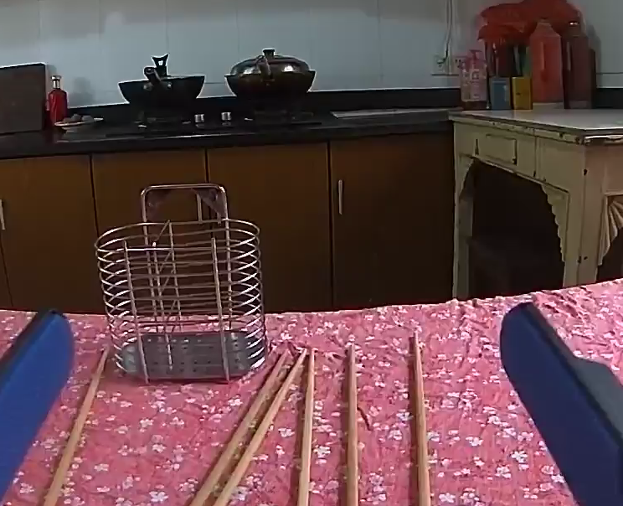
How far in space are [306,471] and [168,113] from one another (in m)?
1.550

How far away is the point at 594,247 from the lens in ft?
2.716

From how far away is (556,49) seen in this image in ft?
5.347

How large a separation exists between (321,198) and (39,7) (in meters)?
1.468

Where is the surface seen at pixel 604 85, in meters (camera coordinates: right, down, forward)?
(1.171, -0.613, 1.715)

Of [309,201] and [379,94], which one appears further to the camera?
[379,94]

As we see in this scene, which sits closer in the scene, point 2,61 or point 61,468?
point 61,468

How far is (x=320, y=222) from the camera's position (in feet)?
5.152

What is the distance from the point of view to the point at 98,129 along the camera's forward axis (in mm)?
1704

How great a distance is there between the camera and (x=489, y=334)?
0.509 m

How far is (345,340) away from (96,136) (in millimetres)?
1312

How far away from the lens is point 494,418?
0.372 meters

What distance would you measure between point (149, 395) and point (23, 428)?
35.5cm

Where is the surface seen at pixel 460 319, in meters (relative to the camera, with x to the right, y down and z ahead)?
(0.163, 0.076, 0.546)

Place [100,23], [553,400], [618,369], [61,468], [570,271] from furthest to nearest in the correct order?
[100,23] → [570,271] → [618,369] → [61,468] → [553,400]

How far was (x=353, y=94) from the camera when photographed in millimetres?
1984

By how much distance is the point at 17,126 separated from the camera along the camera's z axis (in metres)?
1.826

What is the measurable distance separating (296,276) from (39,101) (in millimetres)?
1271

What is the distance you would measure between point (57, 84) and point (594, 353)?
6.879 feet

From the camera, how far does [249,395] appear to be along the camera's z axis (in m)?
0.424

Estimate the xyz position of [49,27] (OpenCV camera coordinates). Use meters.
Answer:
(-1.102, -0.911, 1.801)

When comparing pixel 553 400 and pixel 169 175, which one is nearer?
pixel 553 400

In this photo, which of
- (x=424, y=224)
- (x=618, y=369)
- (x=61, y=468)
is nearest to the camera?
(x=61, y=468)
